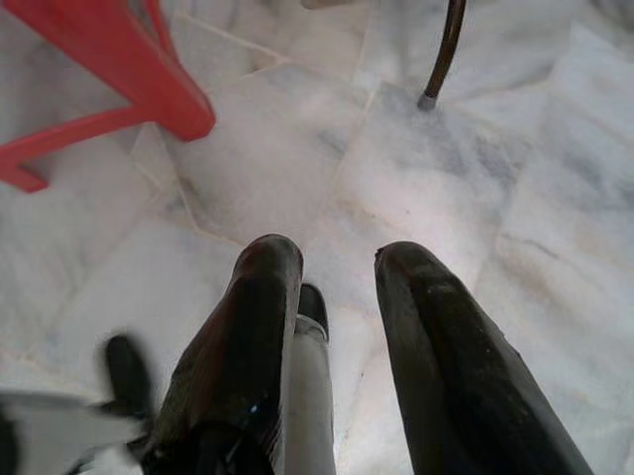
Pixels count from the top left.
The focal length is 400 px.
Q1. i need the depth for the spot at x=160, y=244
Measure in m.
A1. About 0.645 m

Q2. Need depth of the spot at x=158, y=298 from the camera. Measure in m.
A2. About 0.640 m

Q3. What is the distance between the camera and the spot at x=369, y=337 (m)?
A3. About 0.633 m

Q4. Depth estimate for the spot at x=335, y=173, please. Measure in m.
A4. About 0.653 m

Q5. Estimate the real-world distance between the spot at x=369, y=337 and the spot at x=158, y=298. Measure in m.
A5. About 0.343 m

